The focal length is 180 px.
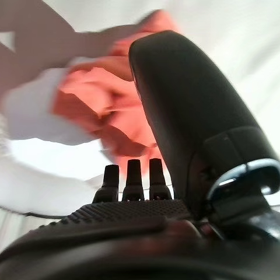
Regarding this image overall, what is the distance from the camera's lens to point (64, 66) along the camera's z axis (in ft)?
0.72

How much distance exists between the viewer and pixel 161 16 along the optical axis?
174 mm

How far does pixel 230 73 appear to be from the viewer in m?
0.23

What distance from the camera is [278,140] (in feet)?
1.12

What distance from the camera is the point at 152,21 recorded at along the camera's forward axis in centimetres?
17.7

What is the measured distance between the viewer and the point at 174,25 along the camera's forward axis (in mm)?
179
